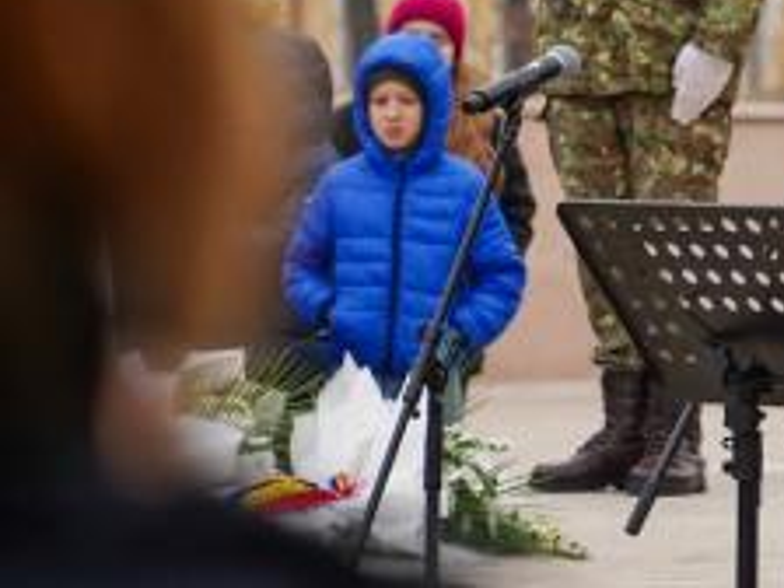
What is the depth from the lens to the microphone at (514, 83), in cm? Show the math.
Opposite edges: (467, 112), (578, 51)
Real span across the line of sight ≈ 23.5 cm
Apparent span = sqrt((578 - 467)^2 + (112 - 51)^2) = 127 px
Focal length ≈ 8850 px
Depth = focal length * real span / apparent span = 8850 * 23.5 / 127 = 1637.6 cm
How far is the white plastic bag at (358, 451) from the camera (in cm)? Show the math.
Opposite edges: (348, 354), (419, 554)
Real span across the line of sight ≈ 42.3 cm
Apparent span = sqrt((419 - 348)^2 + (554 - 354)^2) = 212 px
Depth = focal length * real span / apparent span = 8850 * 42.3 / 212 = 1765.8 cm
